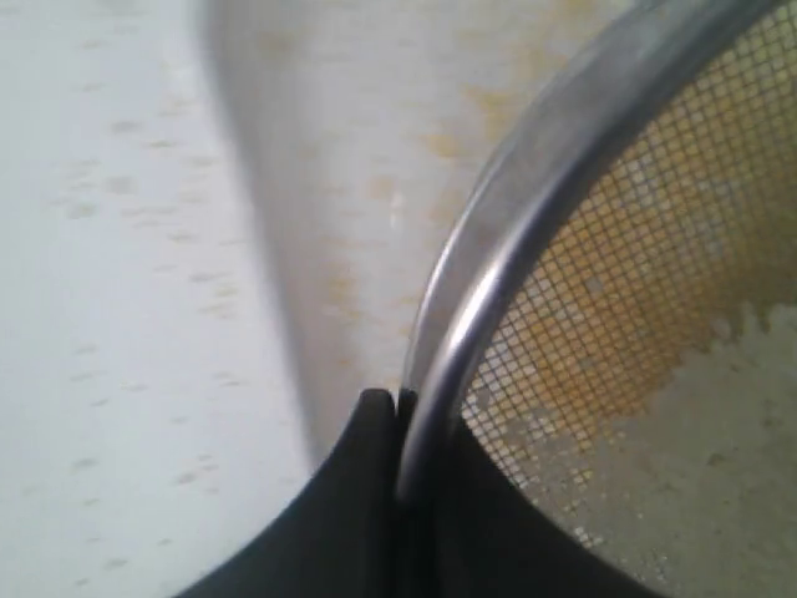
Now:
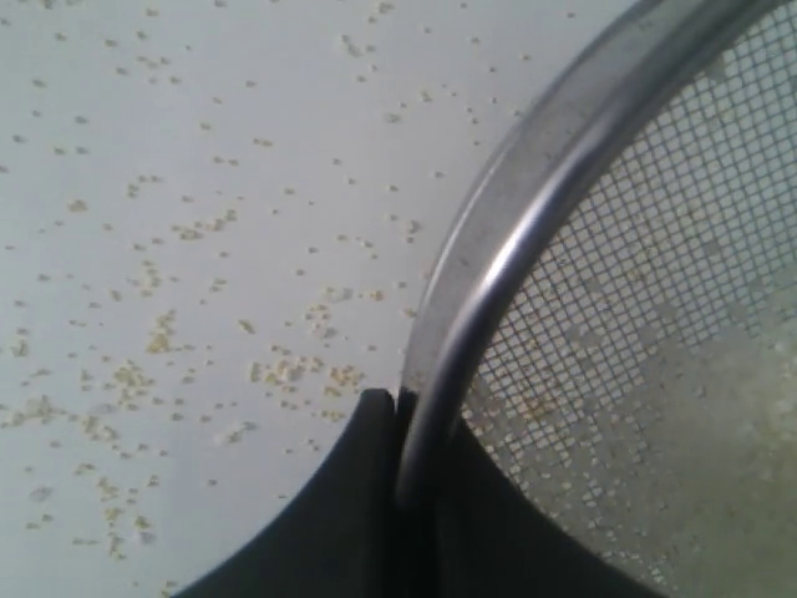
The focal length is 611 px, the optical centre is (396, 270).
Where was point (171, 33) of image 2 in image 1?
out of view
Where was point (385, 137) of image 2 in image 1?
out of view
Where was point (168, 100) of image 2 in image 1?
out of view
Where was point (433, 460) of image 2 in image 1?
on the gripper
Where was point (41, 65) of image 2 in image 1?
out of view
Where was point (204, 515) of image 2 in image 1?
out of view
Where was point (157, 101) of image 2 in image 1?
out of view
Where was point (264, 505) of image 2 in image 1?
out of view
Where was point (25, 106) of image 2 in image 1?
out of view
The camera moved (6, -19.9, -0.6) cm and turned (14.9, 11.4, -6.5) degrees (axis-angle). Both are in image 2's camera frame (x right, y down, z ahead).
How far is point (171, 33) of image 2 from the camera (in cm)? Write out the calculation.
Same point in image 1: out of view, so can't triangulate
Depth ≈ 15.9 cm
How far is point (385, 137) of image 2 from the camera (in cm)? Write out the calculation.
Same point in image 1: out of view, so can't triangulate
Depth ≈ 17.6 cm
